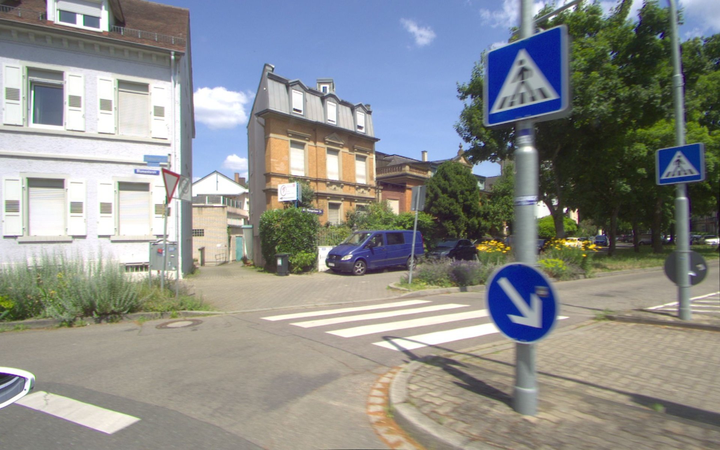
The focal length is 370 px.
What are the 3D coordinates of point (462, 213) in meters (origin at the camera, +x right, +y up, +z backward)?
(7.18, 1.23, -26.02)

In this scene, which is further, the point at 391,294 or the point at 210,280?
the point at 210,280

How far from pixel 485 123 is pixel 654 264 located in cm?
2118

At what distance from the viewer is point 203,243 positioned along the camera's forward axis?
37.5 meters

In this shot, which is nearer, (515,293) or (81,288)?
(81,288)

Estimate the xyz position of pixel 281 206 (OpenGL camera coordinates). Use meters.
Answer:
(-4.29, 1.30, -19.90)

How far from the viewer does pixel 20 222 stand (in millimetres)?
12225

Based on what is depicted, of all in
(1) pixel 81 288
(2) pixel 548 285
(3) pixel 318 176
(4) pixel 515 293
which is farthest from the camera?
(3) pixel 318 176

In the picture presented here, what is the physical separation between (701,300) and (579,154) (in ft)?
28.1

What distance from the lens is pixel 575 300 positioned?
905cm

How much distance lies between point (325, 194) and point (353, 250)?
7180mm

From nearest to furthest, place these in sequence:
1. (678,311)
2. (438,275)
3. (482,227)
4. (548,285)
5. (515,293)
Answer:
(548,285), (678,311), (515,293), (438,275), (482,227)

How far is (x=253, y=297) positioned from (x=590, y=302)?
8.51 m

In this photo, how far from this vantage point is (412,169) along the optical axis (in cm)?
2856

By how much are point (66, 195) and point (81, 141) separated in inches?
73.3

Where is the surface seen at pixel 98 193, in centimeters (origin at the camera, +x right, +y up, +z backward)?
(-937, 132, -1316)

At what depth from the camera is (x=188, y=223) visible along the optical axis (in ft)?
62.0

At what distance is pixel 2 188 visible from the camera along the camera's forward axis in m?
12.1

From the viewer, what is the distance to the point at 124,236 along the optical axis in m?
13.4

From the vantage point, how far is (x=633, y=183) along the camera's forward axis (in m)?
21.7

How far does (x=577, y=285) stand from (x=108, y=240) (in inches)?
635

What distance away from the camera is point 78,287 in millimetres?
6961

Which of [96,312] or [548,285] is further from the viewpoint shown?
[96,312]
